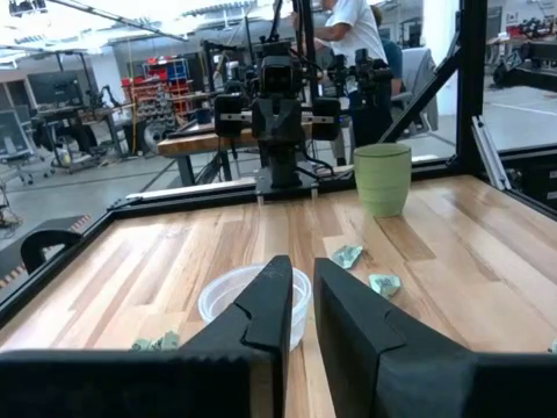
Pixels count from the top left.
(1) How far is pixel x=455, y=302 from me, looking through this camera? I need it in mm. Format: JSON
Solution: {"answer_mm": 385}
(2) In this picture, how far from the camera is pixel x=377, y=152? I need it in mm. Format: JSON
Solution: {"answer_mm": 596}
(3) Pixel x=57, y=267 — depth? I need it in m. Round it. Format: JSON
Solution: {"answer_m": 0.58}
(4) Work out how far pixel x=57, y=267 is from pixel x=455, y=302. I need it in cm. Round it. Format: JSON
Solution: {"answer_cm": 57}
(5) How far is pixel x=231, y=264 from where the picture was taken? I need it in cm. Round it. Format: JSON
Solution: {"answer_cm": 53}
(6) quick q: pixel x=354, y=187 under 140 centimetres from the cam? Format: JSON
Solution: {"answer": true}
